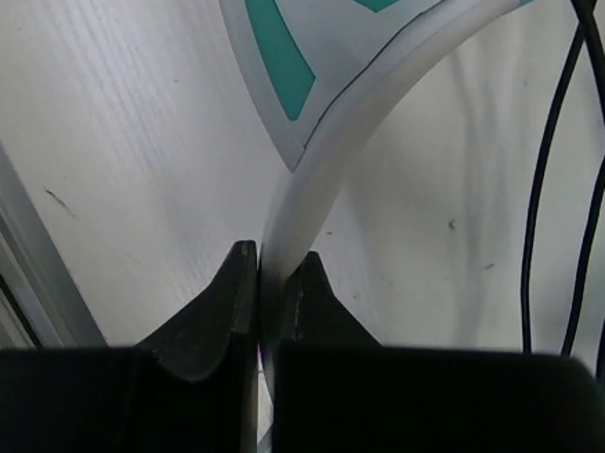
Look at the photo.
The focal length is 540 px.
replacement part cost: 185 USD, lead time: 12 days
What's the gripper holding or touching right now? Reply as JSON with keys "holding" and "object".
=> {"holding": true, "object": "curved white band"}
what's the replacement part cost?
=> 185 USD
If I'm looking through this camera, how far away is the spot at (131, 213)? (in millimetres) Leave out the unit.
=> 218
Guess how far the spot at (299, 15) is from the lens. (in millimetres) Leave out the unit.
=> 105
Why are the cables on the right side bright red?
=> They're not red, they're black.
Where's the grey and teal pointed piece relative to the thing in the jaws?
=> It's right next to the curved white band, along its upper-left side.
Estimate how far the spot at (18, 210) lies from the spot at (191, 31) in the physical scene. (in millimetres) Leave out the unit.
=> 105
